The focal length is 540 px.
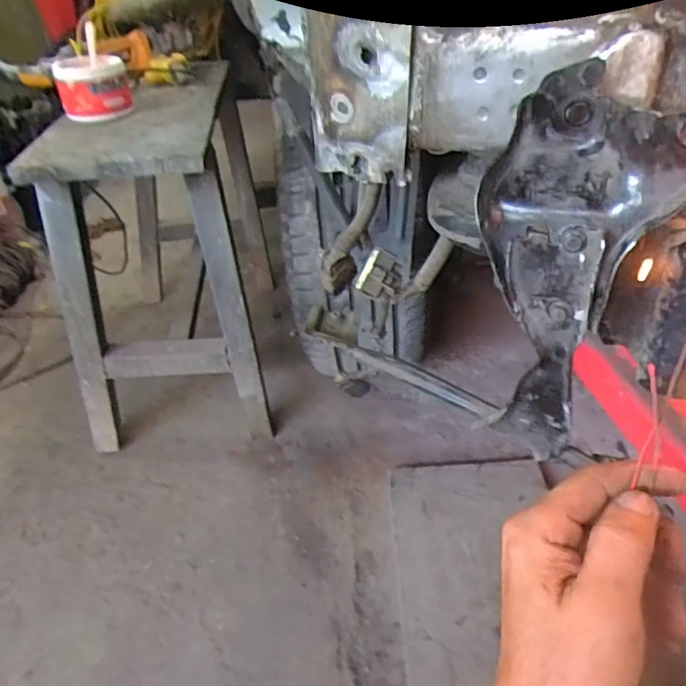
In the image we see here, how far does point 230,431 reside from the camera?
1.155 metres

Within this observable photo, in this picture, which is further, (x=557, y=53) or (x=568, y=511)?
(x=557, y=53)

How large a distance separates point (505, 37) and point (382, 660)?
2.670 feet

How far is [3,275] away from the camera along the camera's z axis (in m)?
1.693

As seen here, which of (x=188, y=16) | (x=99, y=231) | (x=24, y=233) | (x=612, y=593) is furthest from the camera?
(x=99, y=231)

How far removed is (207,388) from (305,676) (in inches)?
25.69

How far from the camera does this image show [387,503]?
100.8cm

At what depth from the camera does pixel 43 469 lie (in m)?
1.093

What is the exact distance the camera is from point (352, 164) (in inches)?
15.76

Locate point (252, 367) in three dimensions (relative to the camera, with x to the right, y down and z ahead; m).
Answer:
(-0.173, 0.048, 1.028)

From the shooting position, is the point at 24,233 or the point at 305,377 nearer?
the point at 305,377

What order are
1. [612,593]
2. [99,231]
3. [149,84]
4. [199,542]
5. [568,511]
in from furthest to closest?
[99,231]
[149,84]
[199,542]
[568,511]
[612,593]

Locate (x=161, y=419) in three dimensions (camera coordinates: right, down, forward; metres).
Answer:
(-0.406, 0.172, 1.201)

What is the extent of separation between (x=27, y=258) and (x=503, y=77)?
1.883 metres

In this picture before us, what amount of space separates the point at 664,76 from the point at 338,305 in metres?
0.681

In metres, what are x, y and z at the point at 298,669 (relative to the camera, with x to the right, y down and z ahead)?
(-0.065, 0.474, 0.779)

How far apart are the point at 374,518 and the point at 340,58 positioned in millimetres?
830

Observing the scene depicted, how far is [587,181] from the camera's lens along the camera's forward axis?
0.288 m

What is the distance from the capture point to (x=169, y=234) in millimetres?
1620

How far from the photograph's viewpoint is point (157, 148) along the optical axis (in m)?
0.774

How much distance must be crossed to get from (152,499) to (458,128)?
0.891m

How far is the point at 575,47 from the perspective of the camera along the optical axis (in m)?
0.296

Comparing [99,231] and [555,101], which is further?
[99,231]
